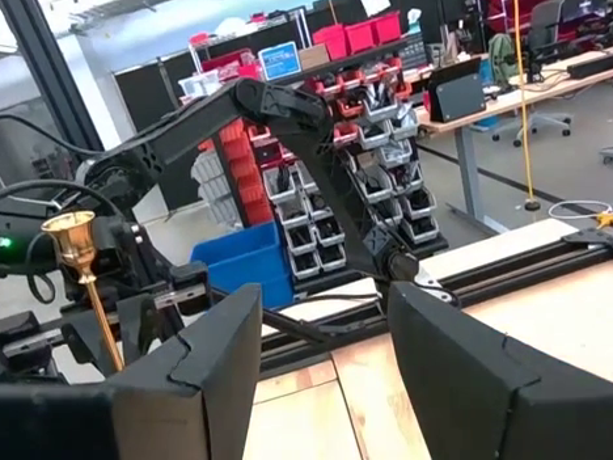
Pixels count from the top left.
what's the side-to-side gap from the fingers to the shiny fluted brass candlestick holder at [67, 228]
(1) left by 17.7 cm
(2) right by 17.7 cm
(1) left by 17.7 cm

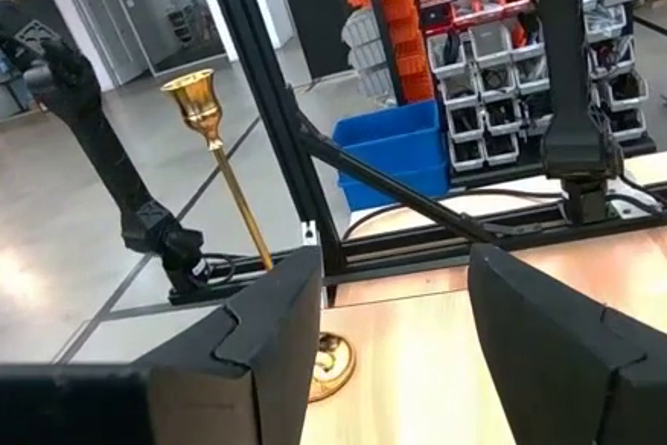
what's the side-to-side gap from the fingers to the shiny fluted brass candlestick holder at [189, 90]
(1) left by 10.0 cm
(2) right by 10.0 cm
(1) left by 10.0 cm

